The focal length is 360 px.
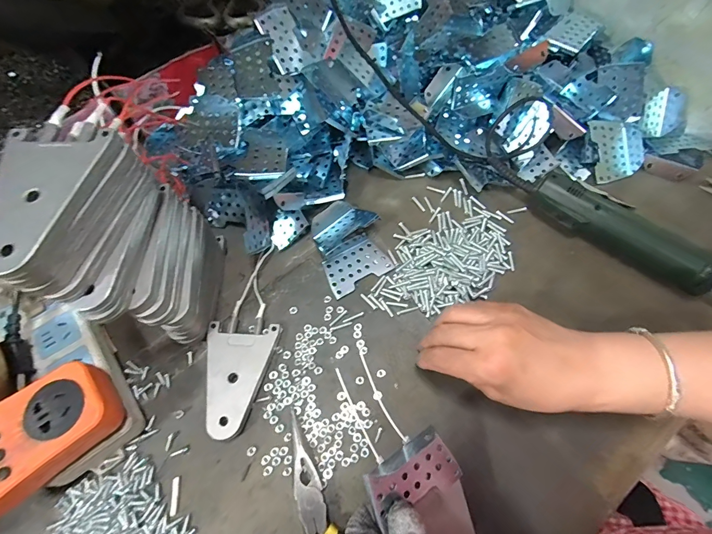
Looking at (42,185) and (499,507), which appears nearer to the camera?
(42,185)

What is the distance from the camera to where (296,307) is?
36.6 cm

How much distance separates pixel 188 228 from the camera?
317 millimetres

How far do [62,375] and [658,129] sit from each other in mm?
667

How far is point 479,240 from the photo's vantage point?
39.5cm

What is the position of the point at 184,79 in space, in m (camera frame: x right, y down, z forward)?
(-0.199, -0.218, 0.415)

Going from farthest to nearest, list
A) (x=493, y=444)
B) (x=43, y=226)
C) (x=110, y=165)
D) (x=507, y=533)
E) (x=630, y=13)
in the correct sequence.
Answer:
(x=630, y=13), (x=493, y=444), (x=507, y=533), (x=110, y=165), (x=43, y=226)

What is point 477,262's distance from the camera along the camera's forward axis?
38.1 cm

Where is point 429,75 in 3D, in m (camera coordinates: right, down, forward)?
(0.093, -0.243, 0.456)

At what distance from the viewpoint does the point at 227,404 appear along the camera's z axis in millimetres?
314

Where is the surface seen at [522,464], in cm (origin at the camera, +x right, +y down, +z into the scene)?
(14.5, 17.2, 31.2)

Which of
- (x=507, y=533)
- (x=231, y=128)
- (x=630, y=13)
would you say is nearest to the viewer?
(x=507, y=533)

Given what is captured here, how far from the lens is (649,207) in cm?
41.6

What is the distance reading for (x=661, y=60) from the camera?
1.414 ft

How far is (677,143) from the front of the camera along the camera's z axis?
44.1 centimetres

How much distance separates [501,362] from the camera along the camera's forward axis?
0.844ft

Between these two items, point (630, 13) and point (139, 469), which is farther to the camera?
point (630, 13)

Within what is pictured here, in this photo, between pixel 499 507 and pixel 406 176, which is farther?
pixel 406 176

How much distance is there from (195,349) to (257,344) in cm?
6.4

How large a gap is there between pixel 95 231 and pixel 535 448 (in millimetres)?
387

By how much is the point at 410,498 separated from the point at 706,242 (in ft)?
1.418

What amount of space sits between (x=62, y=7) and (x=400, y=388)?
0.595 metres

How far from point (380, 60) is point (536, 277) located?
11.90 inches
